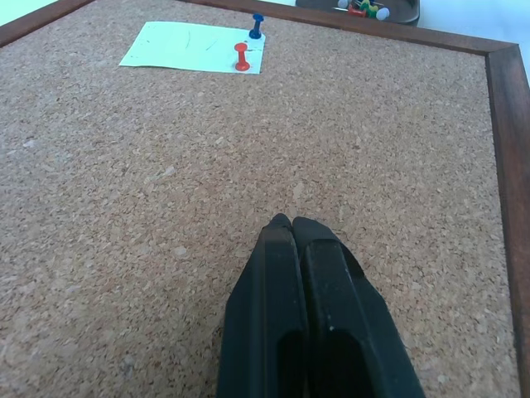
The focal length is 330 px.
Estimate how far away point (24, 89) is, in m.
0.16
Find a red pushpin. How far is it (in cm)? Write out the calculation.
Pixel: (242, 57)
Opposite edges: (241, 42), (242, 71)
Span in the image = √((242 − 241)² + (71 − 42)²) = 29 px
Physical span ≈ 1.4 cm
Distance from the camera = focal length × physical span / span in the image = 330 × 1.4 / 29 = 15.9 cm
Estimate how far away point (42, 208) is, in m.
0.11
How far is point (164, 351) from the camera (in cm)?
8.4
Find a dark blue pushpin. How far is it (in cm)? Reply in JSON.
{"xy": [257, 25], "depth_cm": 19.4}
